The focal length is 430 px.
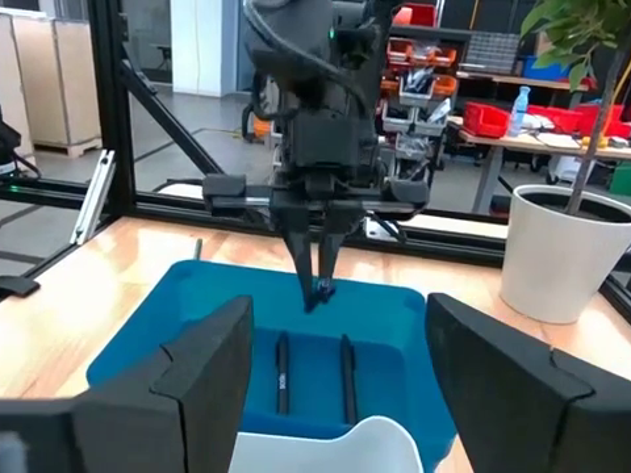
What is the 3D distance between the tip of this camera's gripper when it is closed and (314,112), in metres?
0.214

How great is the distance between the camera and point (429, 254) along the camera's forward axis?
2.097 feet

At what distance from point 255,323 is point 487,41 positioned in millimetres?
3726

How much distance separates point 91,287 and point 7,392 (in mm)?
165

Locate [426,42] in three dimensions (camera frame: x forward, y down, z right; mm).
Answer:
(2045, -926, 528)

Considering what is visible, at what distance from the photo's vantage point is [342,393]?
0.374 meters

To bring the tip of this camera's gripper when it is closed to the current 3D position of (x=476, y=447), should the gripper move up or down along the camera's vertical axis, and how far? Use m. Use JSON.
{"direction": "down", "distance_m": 0.022}

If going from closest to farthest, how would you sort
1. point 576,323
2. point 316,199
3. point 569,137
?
1. point 316,199
2. point 576,323
3. point 569,137

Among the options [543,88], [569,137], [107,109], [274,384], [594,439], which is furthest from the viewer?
[543,88]

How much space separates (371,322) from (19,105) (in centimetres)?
359.4

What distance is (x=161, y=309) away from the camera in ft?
1.277

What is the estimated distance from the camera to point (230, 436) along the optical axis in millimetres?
83

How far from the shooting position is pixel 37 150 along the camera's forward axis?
11.855 feet

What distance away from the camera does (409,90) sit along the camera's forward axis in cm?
206.5

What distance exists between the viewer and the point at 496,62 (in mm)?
3491

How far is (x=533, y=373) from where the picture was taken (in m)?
0.066

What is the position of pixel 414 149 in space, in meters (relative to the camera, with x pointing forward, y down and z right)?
(2.149, -0.438, 0.494)

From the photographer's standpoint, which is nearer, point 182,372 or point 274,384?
point 182,372

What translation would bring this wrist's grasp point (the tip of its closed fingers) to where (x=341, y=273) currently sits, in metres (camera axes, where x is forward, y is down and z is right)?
(0.464, 0.031, 0.028)

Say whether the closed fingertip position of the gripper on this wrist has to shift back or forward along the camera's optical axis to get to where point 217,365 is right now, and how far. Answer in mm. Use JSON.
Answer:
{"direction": "back", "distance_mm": 37}

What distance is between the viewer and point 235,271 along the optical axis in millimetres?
427

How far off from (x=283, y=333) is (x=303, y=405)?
0.309ft

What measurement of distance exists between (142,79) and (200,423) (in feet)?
2.041

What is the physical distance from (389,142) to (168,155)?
2316 millimetres

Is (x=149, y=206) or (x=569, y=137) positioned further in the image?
(x=569, y=137)

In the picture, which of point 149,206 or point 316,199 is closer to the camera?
point 316,199

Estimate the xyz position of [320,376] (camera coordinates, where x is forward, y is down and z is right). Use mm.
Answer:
(390, 129, 4)
